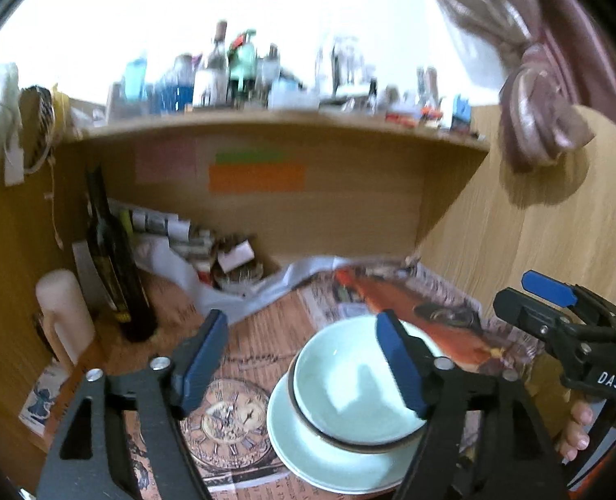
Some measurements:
The camera's distance to pixel (410, 280) is greater than its distance to the pale green bowl at (356, 396) by 15.4 in.
The camera's distance to pixel (436, 258) is greater than its distance to the pale green plate at (303, 449) by 14.9 in.
The camera's distance to the newspaper-covered desk at (262, 335) is greater than its distance to pixel (207, 103) by 3.9 in.
The camera's distance to pixel (169, 285) is greater than its distance to pixel (248, 417) by 5.9 in.
The camera's distance to pixel (171, 190) is greater than its distance to pixel (93, 198) by 8.8 in.
Pixel (436, 258) and the pale green bowl at (356, 396) are 17.6 in apart.
The newspaper-covered desk at (262, 335) lies at a distance from pixel (410, 280) of about 16.1 in.
